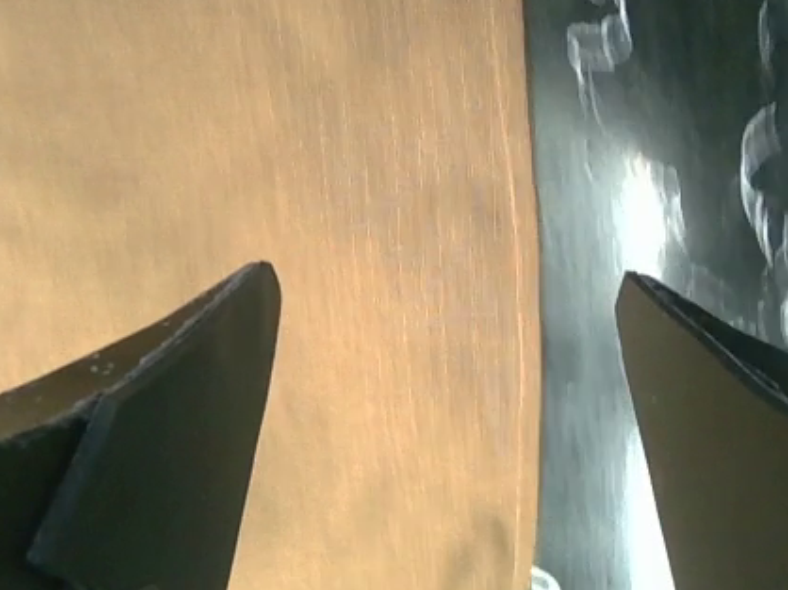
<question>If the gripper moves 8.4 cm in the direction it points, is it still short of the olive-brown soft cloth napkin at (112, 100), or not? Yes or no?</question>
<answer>Yes</answer>
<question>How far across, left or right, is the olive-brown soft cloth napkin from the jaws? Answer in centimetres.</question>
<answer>Left: 11.7 cm</answer>
